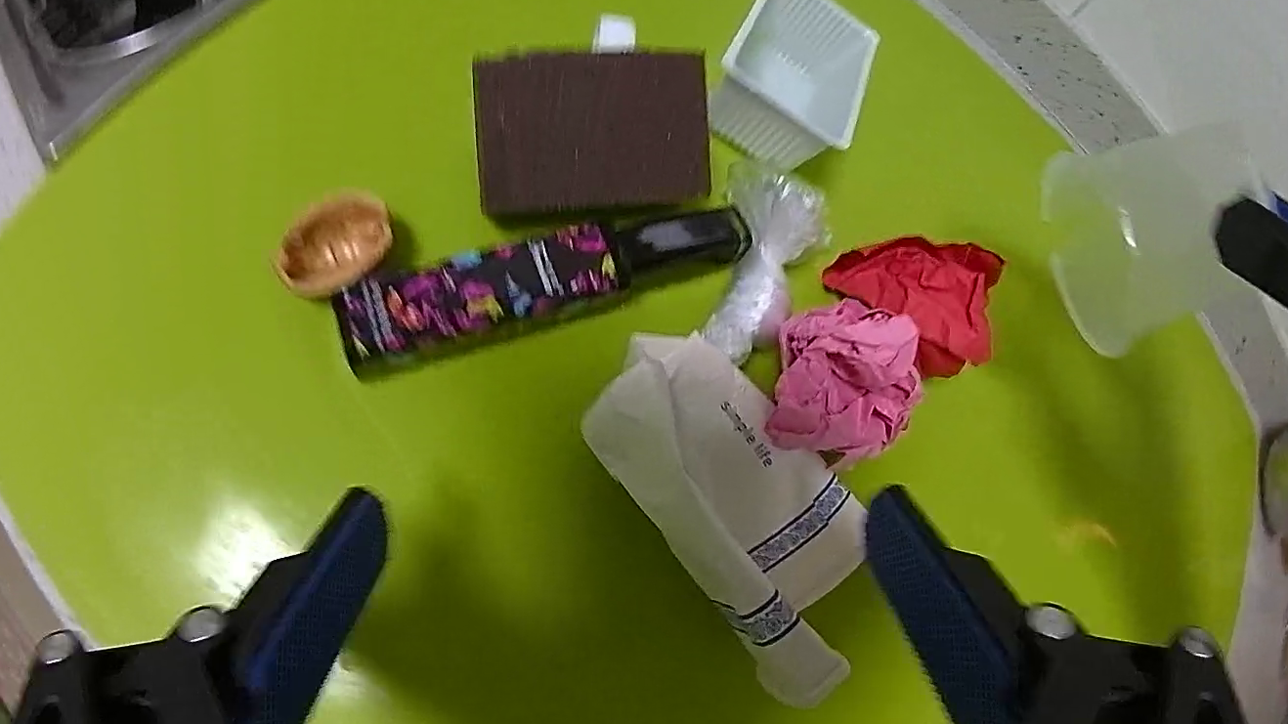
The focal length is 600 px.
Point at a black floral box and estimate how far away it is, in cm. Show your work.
Pixel: (512, 292)
Opposite edges: (533, 238), (554, 319)
Apparent size = sqrt((554 - 533)^2 + (319 - 238)^2) = 84 px
Real size: about 2.3 cm
Distance = focal length * real size / apparent size = 600 * 2.3 / 84 = 16.4 cm
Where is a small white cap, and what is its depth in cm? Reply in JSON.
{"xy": [616, 32], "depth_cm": 18.9}
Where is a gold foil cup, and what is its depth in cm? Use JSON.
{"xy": [334, 240], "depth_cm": 16.1}
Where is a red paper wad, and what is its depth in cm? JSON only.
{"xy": [923, 288], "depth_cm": 17.9}
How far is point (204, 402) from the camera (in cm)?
14.3
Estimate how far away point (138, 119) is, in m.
0.163
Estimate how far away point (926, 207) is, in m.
0.245
